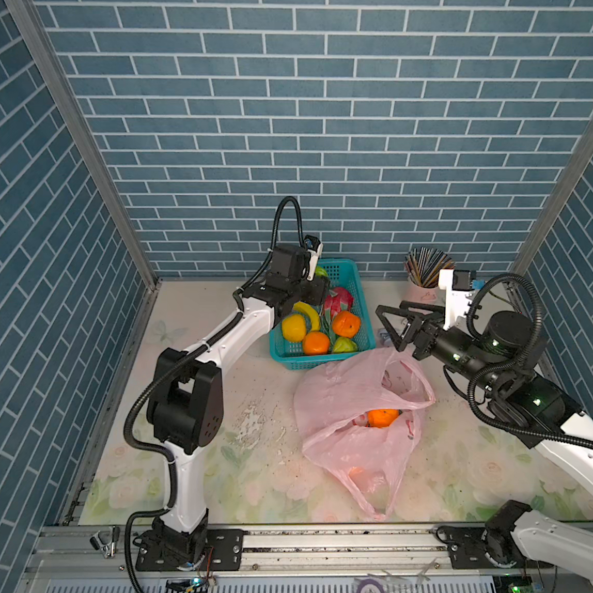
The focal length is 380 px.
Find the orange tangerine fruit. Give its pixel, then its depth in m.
(315, 343), 1.036 m
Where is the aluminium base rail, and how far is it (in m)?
(371, 560), 0.747 m
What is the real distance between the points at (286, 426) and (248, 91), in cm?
76.8
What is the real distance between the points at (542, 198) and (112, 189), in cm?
116.2
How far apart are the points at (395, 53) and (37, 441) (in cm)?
106.9
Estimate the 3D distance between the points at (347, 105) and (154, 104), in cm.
43.6
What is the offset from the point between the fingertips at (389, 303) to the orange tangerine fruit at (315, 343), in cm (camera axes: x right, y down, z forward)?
-12.7, 9.8, 39.6
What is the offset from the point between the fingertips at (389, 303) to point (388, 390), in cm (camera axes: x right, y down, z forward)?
1.5, 16.6, 9.7
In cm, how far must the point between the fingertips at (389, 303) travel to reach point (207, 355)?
30.4
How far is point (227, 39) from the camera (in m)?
0.759
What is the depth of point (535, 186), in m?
1.019
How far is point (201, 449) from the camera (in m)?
0.556
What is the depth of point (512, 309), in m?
1.176
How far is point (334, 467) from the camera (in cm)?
76.8
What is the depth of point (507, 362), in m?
0.489
